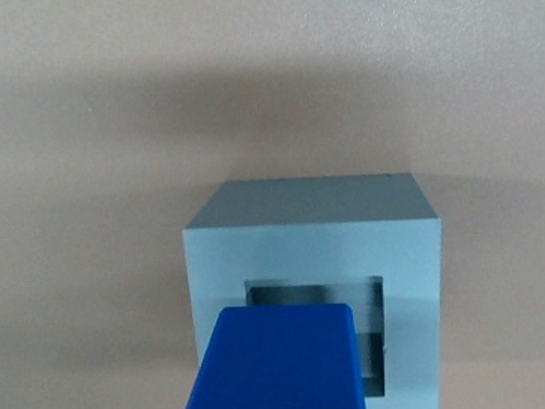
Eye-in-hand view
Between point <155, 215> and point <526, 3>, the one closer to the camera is point <526, 3>.
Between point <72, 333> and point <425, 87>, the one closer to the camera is point <425, 87>.
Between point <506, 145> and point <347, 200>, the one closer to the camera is point <347, 200>.
